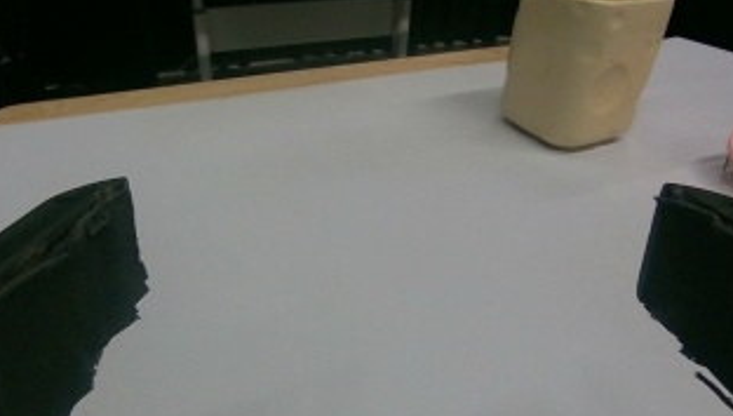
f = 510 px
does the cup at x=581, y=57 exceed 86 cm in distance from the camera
no

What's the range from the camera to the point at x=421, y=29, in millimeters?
2388 mm

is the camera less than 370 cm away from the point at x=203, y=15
yes

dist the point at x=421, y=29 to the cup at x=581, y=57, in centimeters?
217.5 cm

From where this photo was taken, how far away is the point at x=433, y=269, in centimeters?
27.5 cm

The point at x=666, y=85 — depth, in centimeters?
52.4 cm

